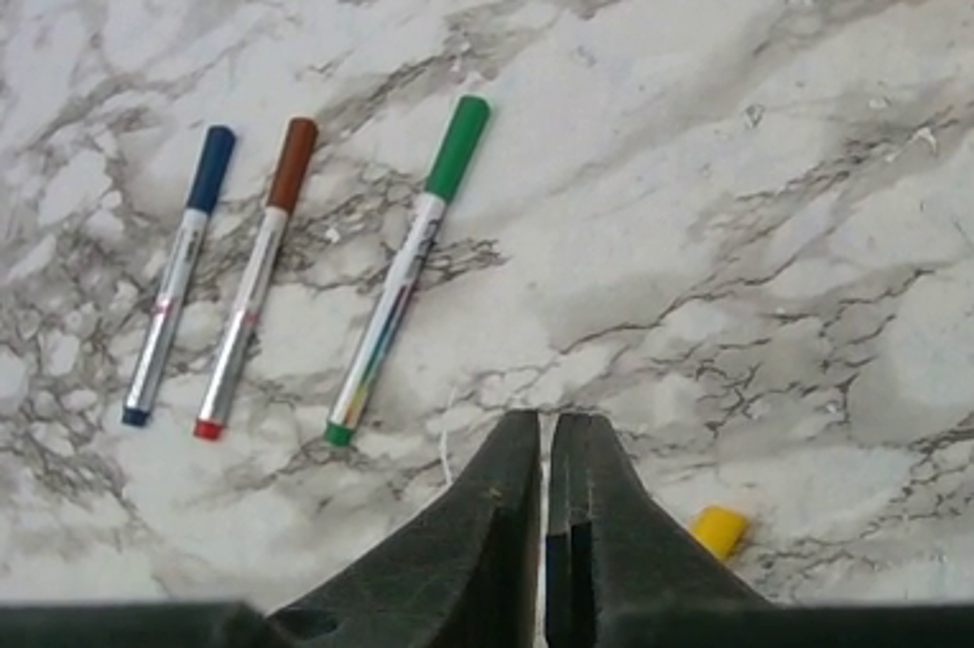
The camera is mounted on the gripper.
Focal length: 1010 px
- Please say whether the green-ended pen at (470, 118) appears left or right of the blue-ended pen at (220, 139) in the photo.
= right
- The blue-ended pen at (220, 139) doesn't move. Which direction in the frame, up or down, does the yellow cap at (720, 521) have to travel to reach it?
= up
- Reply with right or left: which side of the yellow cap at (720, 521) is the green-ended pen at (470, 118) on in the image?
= left
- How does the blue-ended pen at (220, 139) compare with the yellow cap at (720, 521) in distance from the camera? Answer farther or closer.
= farther
